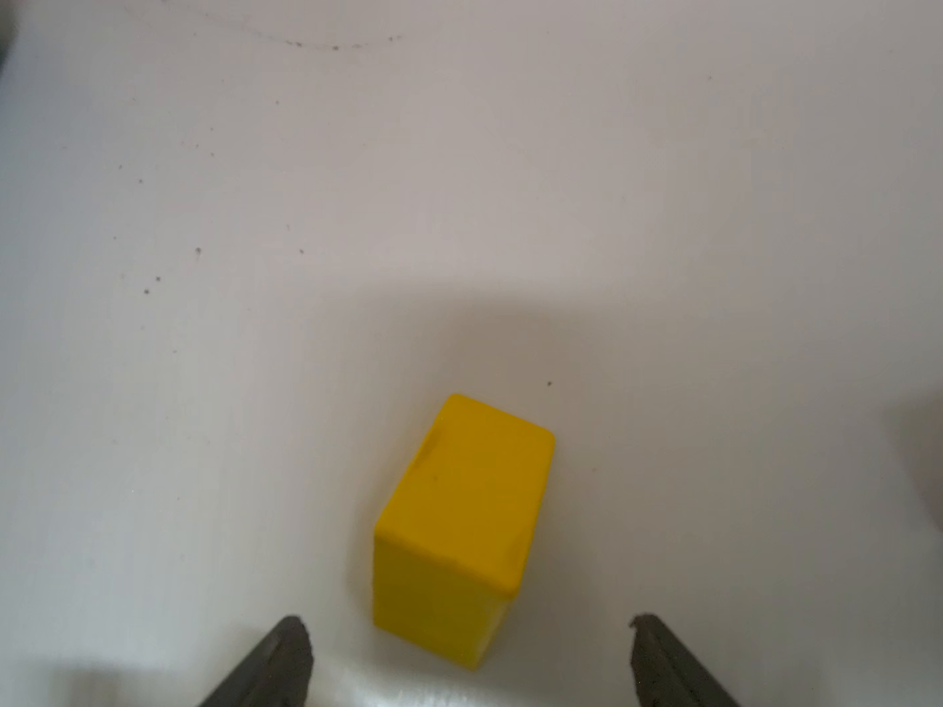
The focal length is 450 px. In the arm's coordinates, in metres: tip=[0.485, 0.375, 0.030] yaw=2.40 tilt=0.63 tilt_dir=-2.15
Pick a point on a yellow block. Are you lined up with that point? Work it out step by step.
Yellow block: at (462, 524)
Going straight down, the gripper lands at: (468, 637)
Error right in the picture ≈ 0.000 m
Error up in the picture ≈ 0.025 m
Picture right, in the arm's axes = (cos(yaw), sin(yaw)) = (cos(2.40), sin(2.40)) = (-0.737, 0.675)
Picture up, in the arm's axes = (-sin(yaw), cos(yaw)) = (-0.675, -0.737)
Move = error right × picture right + error up × picture up = 0.000 × (-0.737, 0.675) + 0.025 × (-0.675, -0.737) = (-0.017, -0.018) m
Goal = tip + move = (0.485, 0.375) + (-0.017, -0.018) = (0.468, 0.357) m
Length of the move = √((-0.017)² + (-0.018)²) = 0.025 m
Lined up (within 0.02 m)? 0.025 ≥ 0.02, so no
